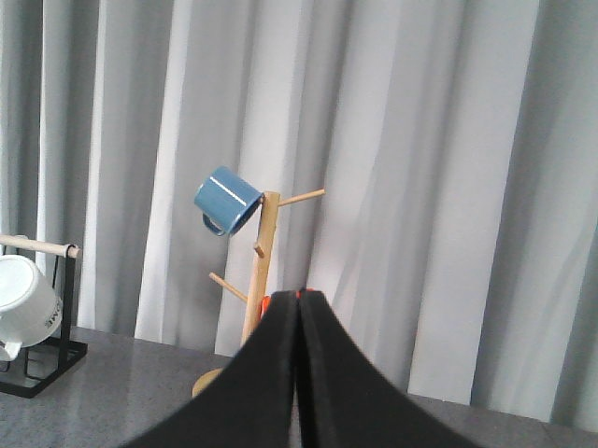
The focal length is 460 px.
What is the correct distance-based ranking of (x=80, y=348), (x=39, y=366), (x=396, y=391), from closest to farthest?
1. (x=396, y=391)
2. (x=39, y=366)
3. (x=80, y=348)

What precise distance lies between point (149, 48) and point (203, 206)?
298mm

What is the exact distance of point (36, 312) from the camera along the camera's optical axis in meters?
0.560

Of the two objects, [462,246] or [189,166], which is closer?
[462,246]

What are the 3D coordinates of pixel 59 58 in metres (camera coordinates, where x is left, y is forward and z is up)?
(0.357, 0.702, 0.234)

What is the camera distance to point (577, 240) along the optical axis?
2.119ft

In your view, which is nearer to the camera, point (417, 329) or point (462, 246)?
point (462, 246)

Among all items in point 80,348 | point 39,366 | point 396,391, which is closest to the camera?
point 396,391

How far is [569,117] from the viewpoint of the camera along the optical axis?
630mm

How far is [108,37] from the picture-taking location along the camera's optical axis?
0.682 metres

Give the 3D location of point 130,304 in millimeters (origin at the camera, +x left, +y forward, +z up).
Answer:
(284, 794, -157)

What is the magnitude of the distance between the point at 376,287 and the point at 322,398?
65.3cm

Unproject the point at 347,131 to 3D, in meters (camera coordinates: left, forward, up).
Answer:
(-0.075, 0.675, 0.120)

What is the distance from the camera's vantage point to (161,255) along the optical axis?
738 mm

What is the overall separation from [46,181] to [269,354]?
2.502 feet

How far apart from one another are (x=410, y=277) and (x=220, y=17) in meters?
0.491

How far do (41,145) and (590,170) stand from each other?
0.801 m

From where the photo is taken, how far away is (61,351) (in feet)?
2.105

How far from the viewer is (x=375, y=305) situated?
0.711 meters

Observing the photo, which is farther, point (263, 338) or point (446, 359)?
point (446, 359)

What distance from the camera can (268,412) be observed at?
0.064 m

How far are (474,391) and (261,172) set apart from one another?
0.477 metres

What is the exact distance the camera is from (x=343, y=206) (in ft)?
2.257
